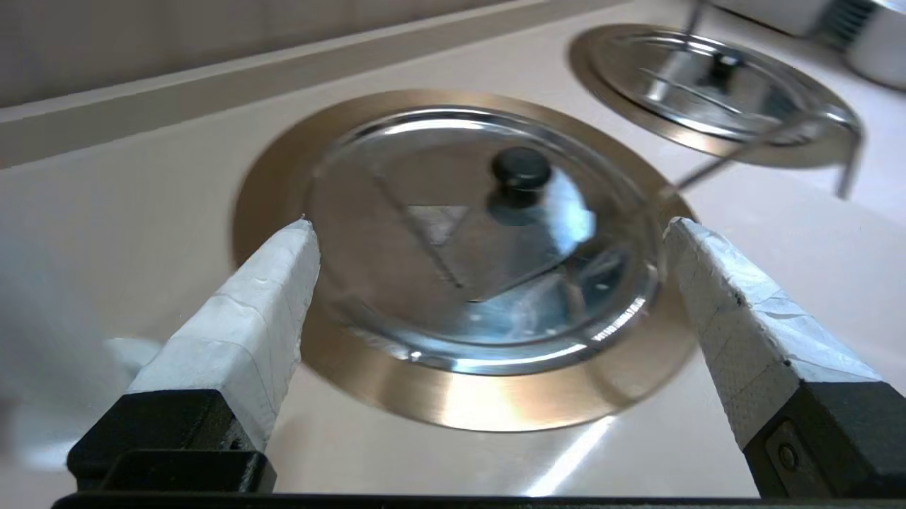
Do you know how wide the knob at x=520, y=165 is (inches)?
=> about 1.5 inches
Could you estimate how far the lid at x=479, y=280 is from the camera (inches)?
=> about 10.4 inches
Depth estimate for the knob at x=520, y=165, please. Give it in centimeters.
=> about 30.1 centimeters
